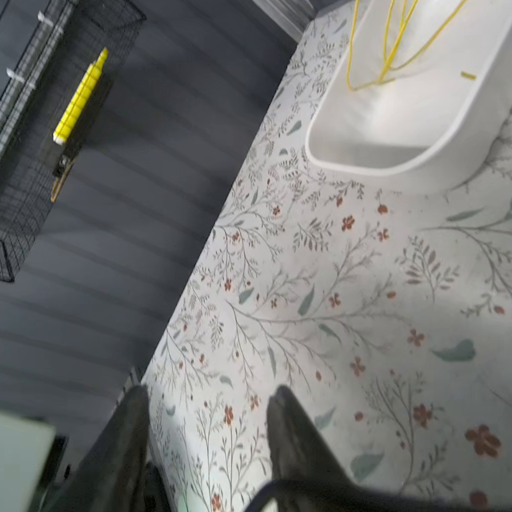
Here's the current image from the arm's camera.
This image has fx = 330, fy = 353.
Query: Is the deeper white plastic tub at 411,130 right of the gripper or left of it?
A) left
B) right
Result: B
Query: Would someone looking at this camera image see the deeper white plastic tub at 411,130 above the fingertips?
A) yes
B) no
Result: A
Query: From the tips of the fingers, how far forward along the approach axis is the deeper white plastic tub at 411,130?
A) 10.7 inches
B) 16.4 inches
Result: A
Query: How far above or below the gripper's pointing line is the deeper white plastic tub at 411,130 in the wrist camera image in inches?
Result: 0.2 inches up
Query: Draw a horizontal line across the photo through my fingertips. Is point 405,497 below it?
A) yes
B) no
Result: A
